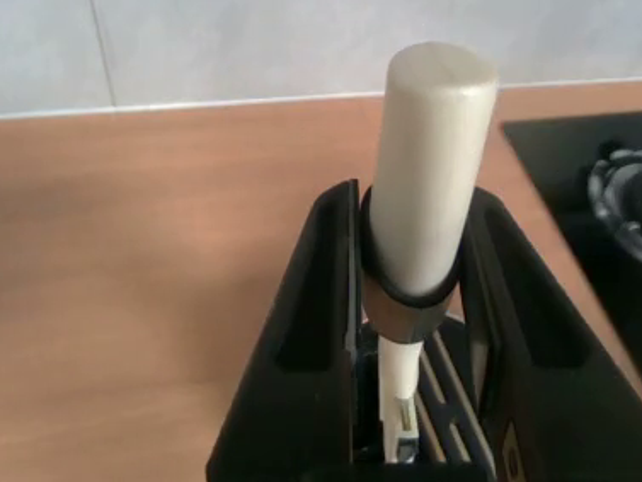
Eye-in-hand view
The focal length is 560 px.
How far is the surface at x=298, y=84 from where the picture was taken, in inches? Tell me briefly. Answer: The range from the camera to the surface at x=298, y=84 is 28.8 inches.
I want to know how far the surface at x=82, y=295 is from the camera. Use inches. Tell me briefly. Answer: In camera coordinates, the surface at x=82, y=295 has a depth of 21.2 inches.
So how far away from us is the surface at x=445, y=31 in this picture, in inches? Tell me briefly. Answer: Relative to the camera, the surface at x=445, y=31 sits at a depth of 27.8 inches.
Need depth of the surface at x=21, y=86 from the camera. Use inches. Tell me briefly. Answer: From where the picture was taken, the surface at x=21, y=86 is about 25.3 inches away.
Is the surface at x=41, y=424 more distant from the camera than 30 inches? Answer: No
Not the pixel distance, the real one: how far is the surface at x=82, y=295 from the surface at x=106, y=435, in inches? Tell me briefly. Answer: From the surface at x=82, y=295 to the surface at x=106, y=435 it is 5.3 inches.
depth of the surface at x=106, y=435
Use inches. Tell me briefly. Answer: The camera sees the surface at x=106, y=435 at a depth of 18.8 inches.
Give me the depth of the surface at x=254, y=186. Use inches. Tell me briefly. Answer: From where the picture was taken, the surface at x=254, y=186 is about 25.5 inches away.
